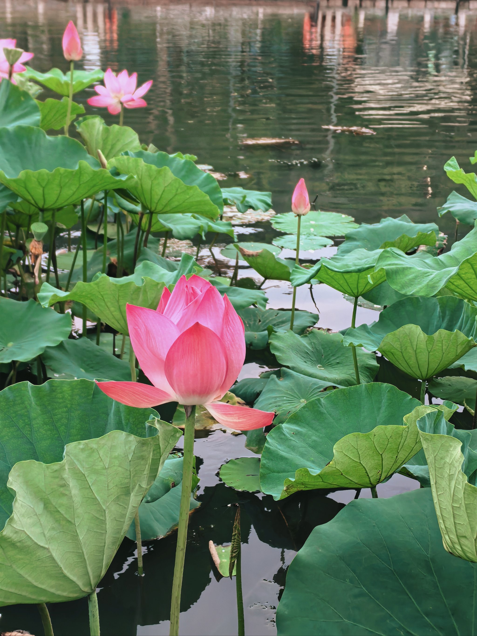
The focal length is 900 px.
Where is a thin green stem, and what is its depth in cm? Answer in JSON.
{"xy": [296, 264], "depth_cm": 199.1}
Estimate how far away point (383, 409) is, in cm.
149.5
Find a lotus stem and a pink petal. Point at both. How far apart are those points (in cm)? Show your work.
Lotus stem: pixel (84, 263), depth ~ 219.8 cm
Pink petal: pixel (232, 343), depth ~ 112.3 cm
Difference in the image plane ~ 40.6 cm
Depth difference = 219.8 - 112.3 = 107.5 cm
Straight-line distance = sqrt(difference in the image plane**2 + depth difference**2) = sqrt(40.6**2 + 107.5**2) = 114.9 cm
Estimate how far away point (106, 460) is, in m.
1.127
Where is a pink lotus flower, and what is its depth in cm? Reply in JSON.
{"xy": [188, 353], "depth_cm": 109.0}
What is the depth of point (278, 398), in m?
1.745
